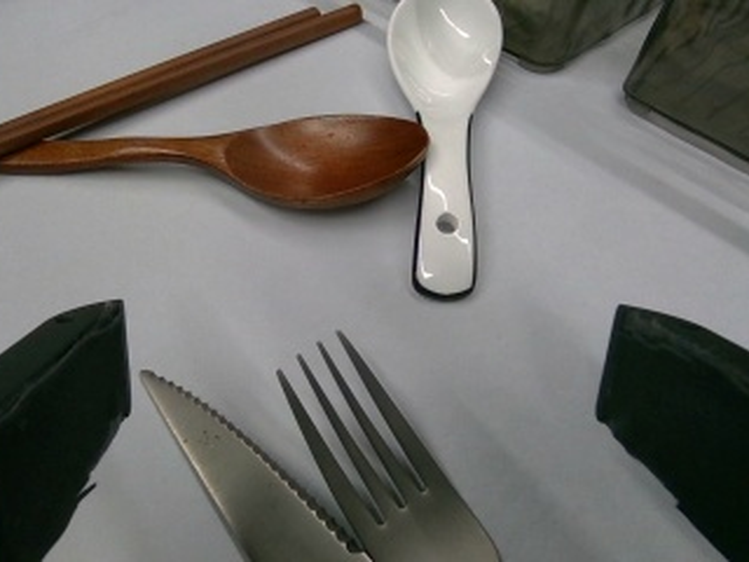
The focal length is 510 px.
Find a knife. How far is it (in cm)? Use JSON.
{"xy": [282, 530], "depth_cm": 10.8}
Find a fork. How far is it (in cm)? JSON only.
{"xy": [415, 523], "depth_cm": 10.8}
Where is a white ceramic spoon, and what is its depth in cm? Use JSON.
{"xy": [443, 31], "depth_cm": 19.3}
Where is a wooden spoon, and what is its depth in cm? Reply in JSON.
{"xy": [312, 162], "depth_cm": 15.9}
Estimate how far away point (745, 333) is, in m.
0.129
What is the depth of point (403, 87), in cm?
18.2
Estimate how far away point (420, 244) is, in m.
0.146
